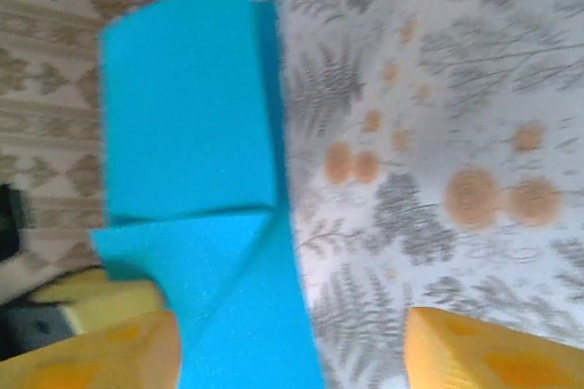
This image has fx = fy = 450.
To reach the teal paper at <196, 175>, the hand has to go left.
